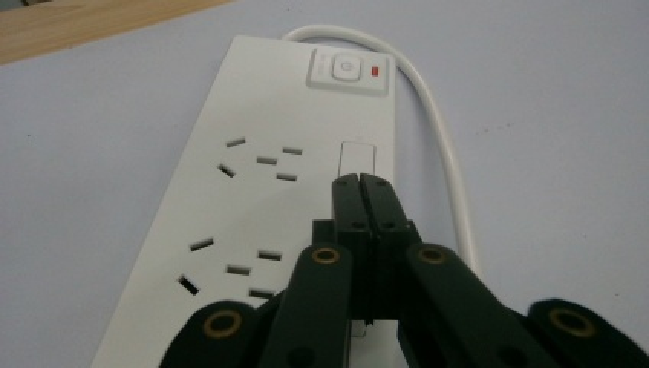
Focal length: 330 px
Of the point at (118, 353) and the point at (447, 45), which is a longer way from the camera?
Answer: The point at (447, 45)
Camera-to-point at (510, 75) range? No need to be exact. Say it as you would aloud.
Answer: Twenty-one centimetres
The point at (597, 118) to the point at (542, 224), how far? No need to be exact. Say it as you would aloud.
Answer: Nine centimetres
